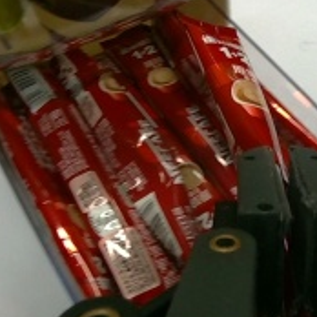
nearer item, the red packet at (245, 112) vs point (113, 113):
The red packet at (245, 112).
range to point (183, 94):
18.4 centimetres.
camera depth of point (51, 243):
15.3 centimetres.
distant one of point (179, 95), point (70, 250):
Point (179, 95).
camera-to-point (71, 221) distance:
15.7 centimetres.
